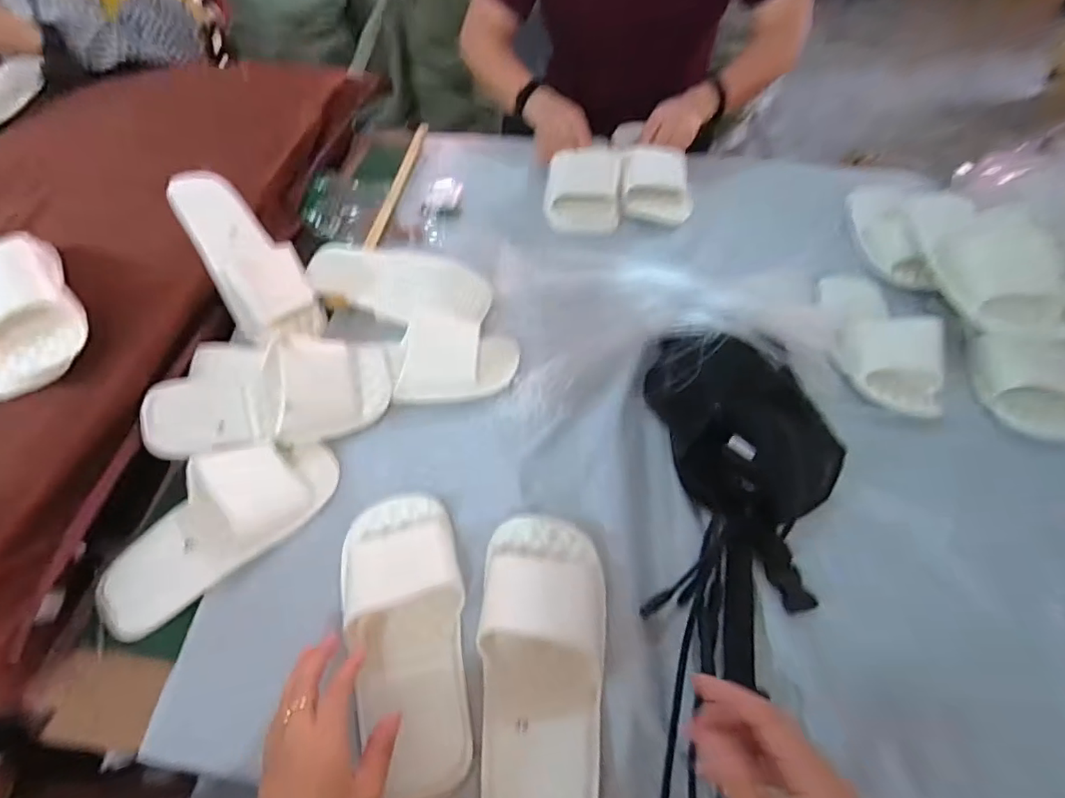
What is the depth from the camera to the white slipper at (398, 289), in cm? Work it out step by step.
Opposite edges: (308, 279), (491, 293)
Physical span across the view: about 22.8 cm
Apparent span = sqrt((491 - 308)^2 + (293 - 279)^2) = 184 px
Focal length: about 550 px
Distance = focal length * physical span / apparent span = 550 * 22.8 / 184 = 68.2 cm
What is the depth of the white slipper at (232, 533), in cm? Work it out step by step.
Opposite edges: (97, 612), (329, 447)
Physical span across the view: about 25.9 cm
Apparent span = sqrt((329 - 97)^2 + (612 - 447)^2) = 285 px
Distance = focal length * physical span / apparent span = 550 * 25.9 / 285 = 50.0 cm
